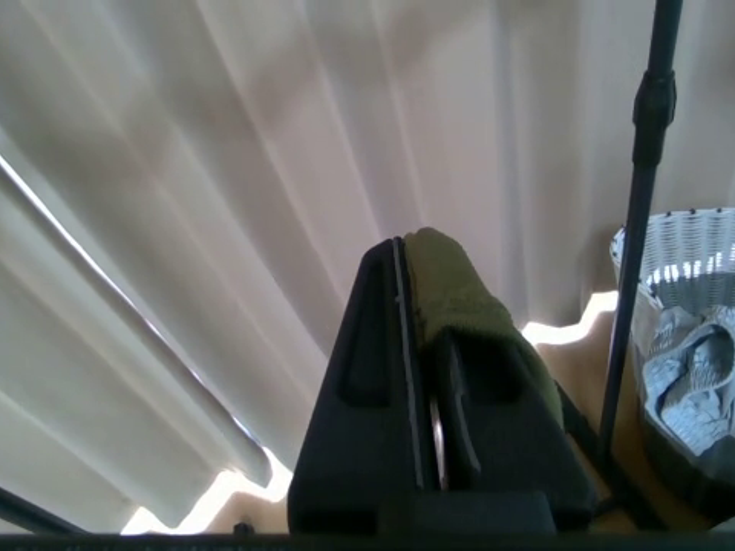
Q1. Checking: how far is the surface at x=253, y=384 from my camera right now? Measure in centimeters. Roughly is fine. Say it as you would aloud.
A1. ninety-six centimetres

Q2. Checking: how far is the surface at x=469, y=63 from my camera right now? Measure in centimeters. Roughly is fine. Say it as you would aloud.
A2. sixty-nine centimetres

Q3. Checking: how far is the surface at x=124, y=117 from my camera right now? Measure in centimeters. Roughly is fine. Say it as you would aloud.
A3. fifty-nine centimetres

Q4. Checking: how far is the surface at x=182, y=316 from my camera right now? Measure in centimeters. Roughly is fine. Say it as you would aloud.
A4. seventy-nine centimetres

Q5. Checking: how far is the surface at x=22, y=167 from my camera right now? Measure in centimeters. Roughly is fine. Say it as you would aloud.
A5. fifty-six centimetres

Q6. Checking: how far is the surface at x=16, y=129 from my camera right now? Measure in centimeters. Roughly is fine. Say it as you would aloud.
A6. fifty-four centimetres

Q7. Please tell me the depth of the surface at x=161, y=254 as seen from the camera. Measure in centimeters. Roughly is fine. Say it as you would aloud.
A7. seventy-three centimetres

